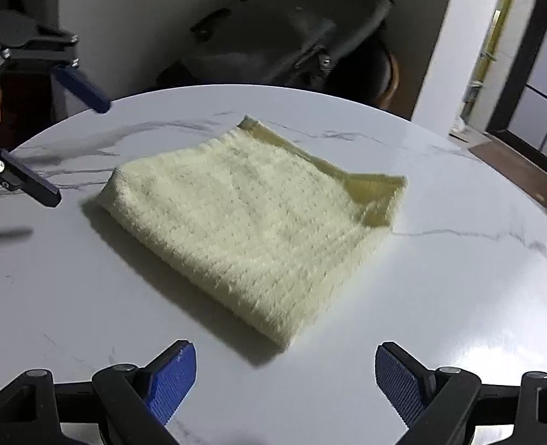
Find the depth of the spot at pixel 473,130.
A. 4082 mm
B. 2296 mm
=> B.
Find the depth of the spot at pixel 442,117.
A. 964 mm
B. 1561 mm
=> A.
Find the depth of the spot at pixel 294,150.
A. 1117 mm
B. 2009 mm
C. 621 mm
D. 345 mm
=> D.
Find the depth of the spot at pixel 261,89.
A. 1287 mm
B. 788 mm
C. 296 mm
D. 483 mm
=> D.
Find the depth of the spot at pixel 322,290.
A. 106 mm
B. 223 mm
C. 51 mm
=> B.
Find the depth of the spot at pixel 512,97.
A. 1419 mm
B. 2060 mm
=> B.
